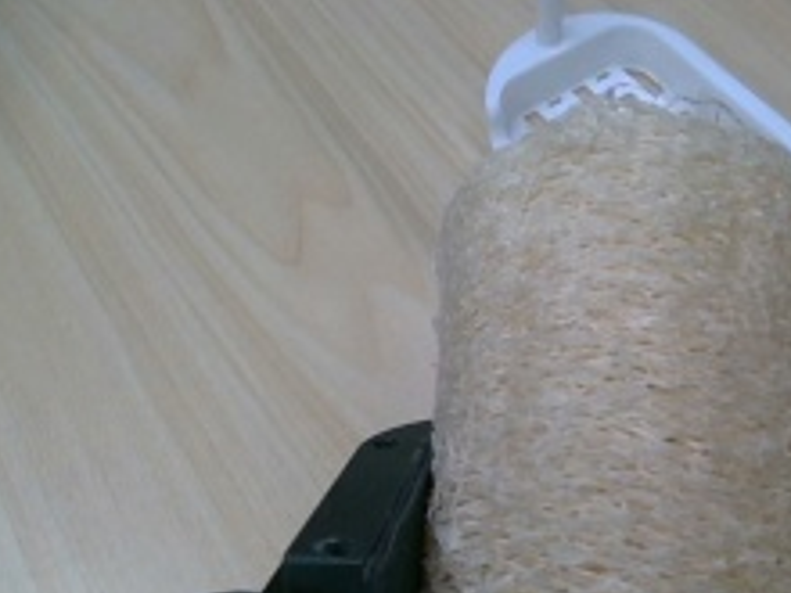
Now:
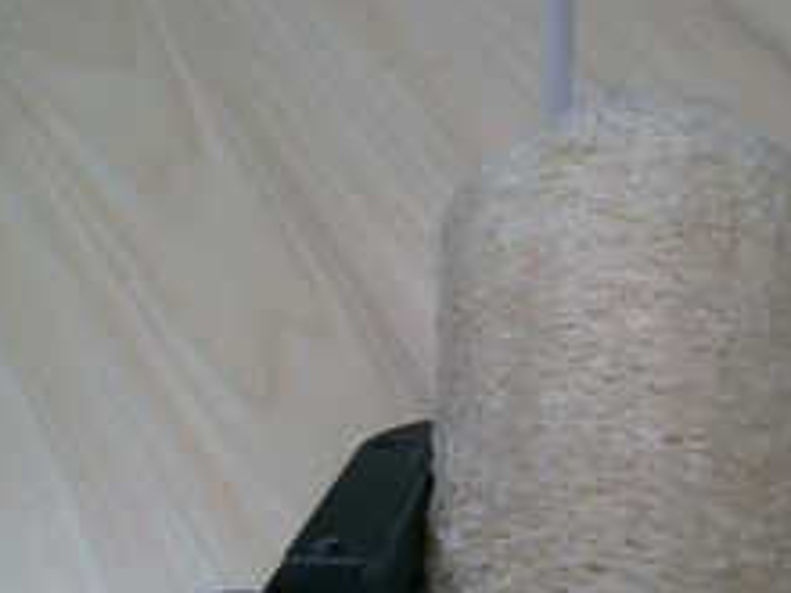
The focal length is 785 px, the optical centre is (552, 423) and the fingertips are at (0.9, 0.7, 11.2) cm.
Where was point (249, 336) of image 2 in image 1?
[278, 208]
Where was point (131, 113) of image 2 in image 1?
[161, 28]
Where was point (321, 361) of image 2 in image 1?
[344, 223]
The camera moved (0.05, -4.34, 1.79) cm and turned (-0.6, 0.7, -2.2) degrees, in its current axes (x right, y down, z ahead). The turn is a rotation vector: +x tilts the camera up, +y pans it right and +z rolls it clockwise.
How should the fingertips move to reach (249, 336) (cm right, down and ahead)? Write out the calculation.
In image 1: (278, 208)
Lens distortion: small
With the camera's turn undone = (278, 208) rotated by (0.6, -0.7, 2.2) degrees = (275, 188)
Parallax in y = 188 - 336 = -148 px
Pixels from centre = 188 - 423 = -235 px
Depth = (focal length * move down - pixels from centre * move ahead) / parallax = (785 * (-4.34) - (-235) * 1.79) / (-148) = (-3406.9 - (-420.65)) / (-148) = -2986.25 / (-148) = 20.2 cm
Right of the camera = (x - centre x) * depth / focal length = (249 - 552) * 20.2 / 785 = -7.8 cm
Down from the camera = (y - centre y) * depth / focal length = (336 - 423) * 20.2 / 785 = -2.2 cm
From the fingertips = (right, down, depth) - fingertips = (-7.8, -2.2, 20.2) - (0.9, 0.7, 11.2) = (-8.7, -2.9, 9.0) cm
Would closing now pinch that exact spot? no
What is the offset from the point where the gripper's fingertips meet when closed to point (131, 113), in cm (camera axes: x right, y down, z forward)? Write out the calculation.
In image 1: (161, 28)
Lens distortion: small
With the camera's turn undone = (161, 28) rotated by (0.6, -0.7, 2.2) degrees = (163, 0)
Parallax in y = 0 - 113 = -113 px
Pixels from centre = 0 - 423 = -423 px
Depth = (focal length * move down - pixels from centre * move ahead) / parallax = (785 * (-4.34) - (-423) * 1.79) / (-113) = (-3406.9 - (-757.17)) / (-113) = -2649.73 / (-113) = 23.4 cm
Right of the camera: about -12.7 cm
Down from the camera: about -9.4 cm
From the fingertips = (right, down, depth) - fingertips = (-12.7, -9.4, 23.4) - (0.9, 0.7, 11.2) = (-13.6, -10.1, 12.2) cm
Would closing now pinch that exact spot? no
